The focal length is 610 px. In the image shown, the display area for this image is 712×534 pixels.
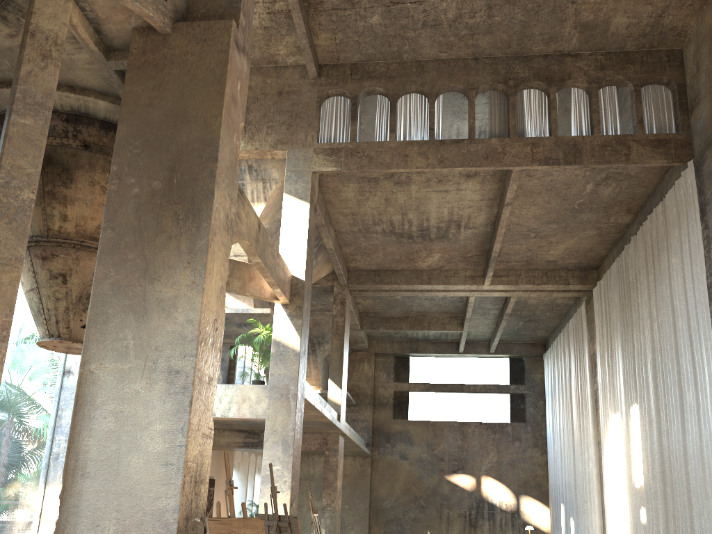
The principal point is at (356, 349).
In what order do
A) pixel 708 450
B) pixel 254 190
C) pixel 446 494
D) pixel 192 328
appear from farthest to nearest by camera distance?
1. pixel 446 494
2. pixel 254 190
3. pixel 708 450
4. pixel 192 328

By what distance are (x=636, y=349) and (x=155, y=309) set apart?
13.2 meters

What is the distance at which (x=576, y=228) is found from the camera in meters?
16.9

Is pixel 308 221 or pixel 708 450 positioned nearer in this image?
pixel 708 450

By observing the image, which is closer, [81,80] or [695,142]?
[81,80]

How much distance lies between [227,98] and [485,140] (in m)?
8.43

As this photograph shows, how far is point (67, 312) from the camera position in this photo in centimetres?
827

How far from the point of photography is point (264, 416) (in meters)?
12.7

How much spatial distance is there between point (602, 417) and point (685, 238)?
289 inches

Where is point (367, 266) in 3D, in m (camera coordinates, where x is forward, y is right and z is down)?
(20.33, 0.38, -2.76)

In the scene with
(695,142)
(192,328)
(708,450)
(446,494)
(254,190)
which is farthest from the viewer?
(446,494)

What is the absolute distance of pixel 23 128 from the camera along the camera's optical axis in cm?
541

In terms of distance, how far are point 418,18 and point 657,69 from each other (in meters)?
5.28

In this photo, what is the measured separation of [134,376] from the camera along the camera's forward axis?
5.43m

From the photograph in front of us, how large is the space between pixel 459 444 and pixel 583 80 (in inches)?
710

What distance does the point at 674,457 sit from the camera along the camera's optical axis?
12887 millimetres

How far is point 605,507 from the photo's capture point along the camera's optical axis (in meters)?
17.9

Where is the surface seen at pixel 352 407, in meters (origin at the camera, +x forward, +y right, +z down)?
(28.81, -0.15, 2.71)

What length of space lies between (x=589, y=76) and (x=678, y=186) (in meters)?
3.07

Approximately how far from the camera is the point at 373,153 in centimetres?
1346

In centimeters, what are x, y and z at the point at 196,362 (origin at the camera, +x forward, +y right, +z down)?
(541, -141, 11)

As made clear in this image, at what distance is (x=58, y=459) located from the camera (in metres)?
12.5
